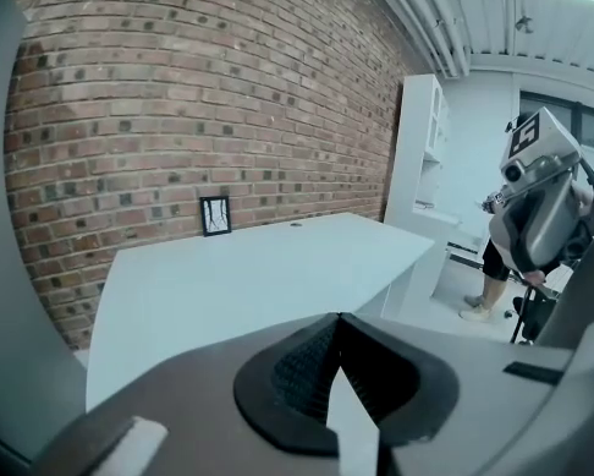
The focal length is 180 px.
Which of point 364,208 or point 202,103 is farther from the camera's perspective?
point 364,208

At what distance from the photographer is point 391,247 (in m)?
0.703

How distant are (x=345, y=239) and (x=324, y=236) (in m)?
0.092

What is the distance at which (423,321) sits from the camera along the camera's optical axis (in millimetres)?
1157

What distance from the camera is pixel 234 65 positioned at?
0.544 meters

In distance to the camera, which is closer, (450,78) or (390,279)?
(390,279)

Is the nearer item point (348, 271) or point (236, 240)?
point (348, 271)

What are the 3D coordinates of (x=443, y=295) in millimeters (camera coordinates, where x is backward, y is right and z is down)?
(-1384, 1356, 590)

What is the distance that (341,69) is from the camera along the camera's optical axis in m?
0.797

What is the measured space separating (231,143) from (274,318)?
2.154 ft

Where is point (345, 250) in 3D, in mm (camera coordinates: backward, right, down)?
(-681, 182, 48)

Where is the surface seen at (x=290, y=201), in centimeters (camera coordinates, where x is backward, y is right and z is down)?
(-95.5, -3.8, -19.1)

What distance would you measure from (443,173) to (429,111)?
46.16 inches

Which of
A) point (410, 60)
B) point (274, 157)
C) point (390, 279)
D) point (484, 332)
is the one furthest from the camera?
point (410, 60)

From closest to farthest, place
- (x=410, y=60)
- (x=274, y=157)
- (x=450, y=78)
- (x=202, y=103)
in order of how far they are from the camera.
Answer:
(x=202, y=103), (x=274, y=157), (x=410, y=60), (x=450, y=78)

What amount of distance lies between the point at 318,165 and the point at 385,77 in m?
1.002

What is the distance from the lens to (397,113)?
125.6 cm

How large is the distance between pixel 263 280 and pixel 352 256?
1.060ft

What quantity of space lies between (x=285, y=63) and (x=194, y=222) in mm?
796

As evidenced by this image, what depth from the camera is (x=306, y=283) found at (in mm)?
490

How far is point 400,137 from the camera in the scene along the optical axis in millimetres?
1235

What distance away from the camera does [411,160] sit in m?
1.213

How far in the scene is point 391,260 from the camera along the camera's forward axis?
60.8 cm
